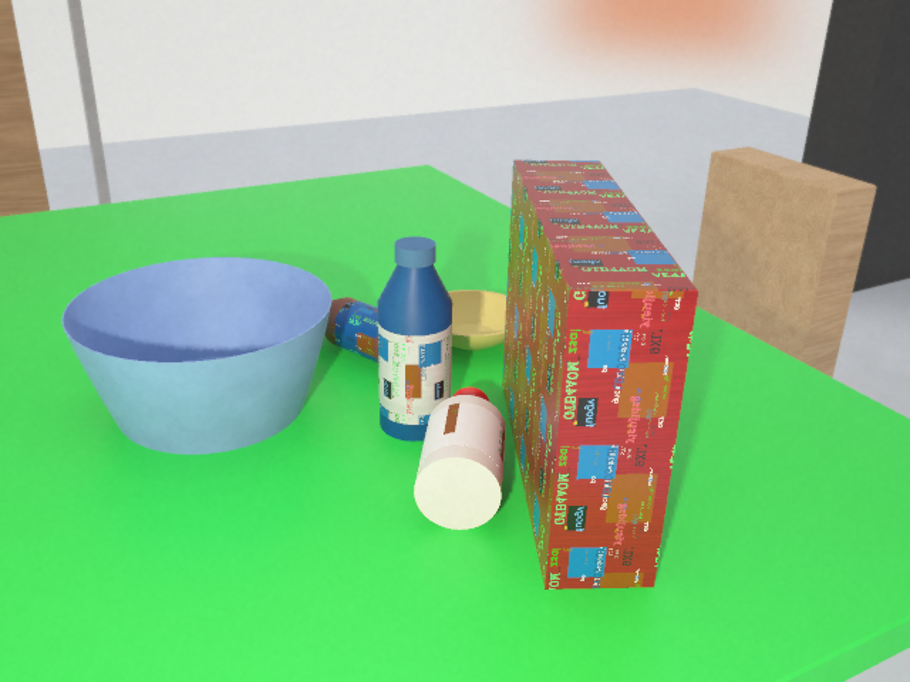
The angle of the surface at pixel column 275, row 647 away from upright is 90 deg.
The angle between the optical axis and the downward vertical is 64 deg.
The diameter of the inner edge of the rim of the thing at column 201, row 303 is 19.7 centimeters.
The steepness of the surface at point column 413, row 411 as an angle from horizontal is 90 deg.
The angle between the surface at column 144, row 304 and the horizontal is 74 deg.
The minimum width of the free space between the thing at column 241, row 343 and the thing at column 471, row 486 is 10.4 centimeters.
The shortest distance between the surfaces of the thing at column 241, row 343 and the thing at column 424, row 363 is 4.0 centimeters.
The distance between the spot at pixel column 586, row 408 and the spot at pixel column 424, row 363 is 19.8 centimeters.
